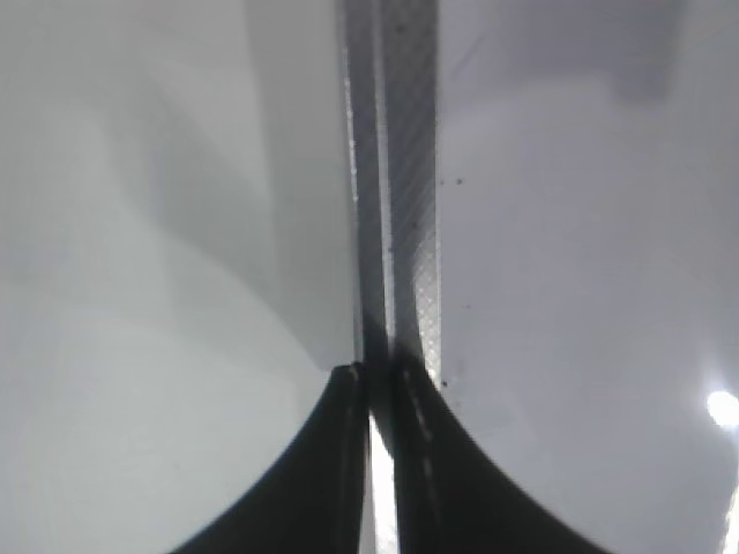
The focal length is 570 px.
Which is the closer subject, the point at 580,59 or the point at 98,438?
the point at 580,59

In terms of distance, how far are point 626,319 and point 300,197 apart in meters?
0.08

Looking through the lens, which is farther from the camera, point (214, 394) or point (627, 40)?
point (214, 394)

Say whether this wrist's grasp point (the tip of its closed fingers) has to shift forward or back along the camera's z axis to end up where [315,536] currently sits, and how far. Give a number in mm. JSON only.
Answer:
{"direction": "back", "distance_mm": 56}

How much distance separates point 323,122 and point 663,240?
0.08m

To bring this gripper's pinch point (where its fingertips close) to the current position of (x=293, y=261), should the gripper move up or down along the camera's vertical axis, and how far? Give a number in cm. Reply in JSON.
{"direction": "up", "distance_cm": 3.5}

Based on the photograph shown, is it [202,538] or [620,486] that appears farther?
[620,486]

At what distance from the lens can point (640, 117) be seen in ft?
0.37

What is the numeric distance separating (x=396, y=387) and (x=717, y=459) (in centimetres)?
10.2

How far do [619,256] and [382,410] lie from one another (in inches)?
2.46

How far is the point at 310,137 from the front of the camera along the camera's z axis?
0.365 feet

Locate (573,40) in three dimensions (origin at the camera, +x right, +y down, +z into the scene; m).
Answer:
(0.037, -0.040, 0.105)

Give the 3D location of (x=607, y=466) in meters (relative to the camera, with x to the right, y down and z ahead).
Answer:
(0.061, 0.054, 0.148)

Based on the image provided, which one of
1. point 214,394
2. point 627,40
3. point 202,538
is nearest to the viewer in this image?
point 202,538

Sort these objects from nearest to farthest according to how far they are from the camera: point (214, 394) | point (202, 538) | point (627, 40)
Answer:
point (202, 538), point (627, 40), point (214, 394)

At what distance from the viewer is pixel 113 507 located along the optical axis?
14.3cm

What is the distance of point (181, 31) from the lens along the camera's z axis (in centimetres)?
10.4

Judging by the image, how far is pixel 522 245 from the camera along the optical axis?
12.2 centimetres

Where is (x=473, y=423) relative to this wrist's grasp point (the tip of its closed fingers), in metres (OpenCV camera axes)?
(0.023, 0.005, 0.019)

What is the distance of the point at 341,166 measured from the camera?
113 millimetres

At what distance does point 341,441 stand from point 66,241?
72 millimetres

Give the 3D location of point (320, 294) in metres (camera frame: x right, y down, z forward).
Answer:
(-0.011, 0.008, 0.125)

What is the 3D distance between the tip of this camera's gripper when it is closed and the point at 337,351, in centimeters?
2.0

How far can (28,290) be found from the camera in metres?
0.12

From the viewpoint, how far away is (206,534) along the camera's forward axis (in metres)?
0.06

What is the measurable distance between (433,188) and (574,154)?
0.098 ft

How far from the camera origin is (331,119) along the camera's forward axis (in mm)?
110
